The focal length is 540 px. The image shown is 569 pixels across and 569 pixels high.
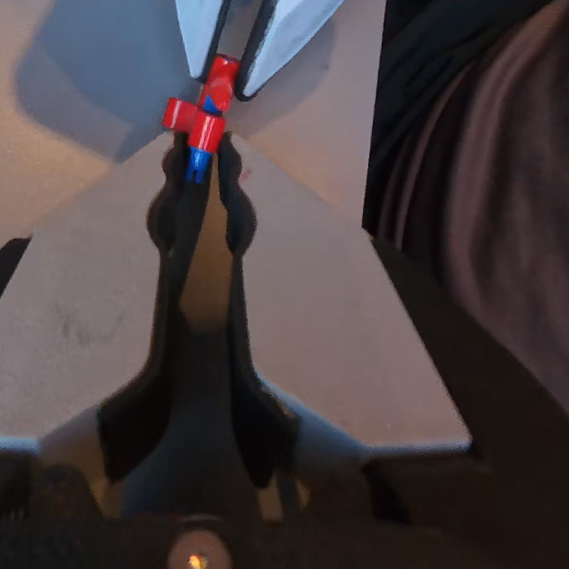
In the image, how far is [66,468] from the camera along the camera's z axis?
0.203 feet

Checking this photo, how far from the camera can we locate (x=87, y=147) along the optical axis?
0.14 meters

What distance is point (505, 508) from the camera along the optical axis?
6.7 cm

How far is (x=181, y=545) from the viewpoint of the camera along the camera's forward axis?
5.6cm

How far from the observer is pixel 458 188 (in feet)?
0.86

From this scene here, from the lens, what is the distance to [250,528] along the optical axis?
0.190 ft

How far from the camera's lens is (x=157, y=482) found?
14.0cm

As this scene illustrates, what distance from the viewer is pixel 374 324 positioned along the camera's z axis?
8.4 cm

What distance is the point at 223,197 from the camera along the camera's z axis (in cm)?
12.3
